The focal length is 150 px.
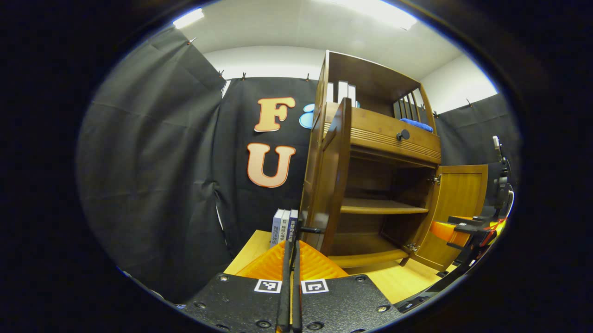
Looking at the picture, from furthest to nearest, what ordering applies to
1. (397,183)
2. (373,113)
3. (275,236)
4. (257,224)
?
(257,224)
(397,183)
(275,236)
(373,113)

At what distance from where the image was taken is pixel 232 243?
293 millimetres

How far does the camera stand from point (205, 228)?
23.9 cm

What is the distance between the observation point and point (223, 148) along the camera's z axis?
12.18 inches

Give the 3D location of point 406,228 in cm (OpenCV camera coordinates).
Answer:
(17.9, 11.0, 17.1)

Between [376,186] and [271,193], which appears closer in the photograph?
[376,186]

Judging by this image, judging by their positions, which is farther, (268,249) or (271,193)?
(271,193)

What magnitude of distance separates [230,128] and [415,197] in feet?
1.355

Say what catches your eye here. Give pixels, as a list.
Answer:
- thin dark handle (311, 229)

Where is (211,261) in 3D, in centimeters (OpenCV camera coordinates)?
(-18.5, 23.2, 22.6)

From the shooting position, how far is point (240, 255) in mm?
160

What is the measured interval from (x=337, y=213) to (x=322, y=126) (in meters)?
0.097

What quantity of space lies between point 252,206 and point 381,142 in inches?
11.24

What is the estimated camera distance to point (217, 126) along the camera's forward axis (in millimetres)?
314

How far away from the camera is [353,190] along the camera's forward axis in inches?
9.39

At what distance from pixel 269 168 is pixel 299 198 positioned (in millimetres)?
95

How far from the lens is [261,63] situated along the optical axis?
1.192 feet

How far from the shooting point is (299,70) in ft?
1.193
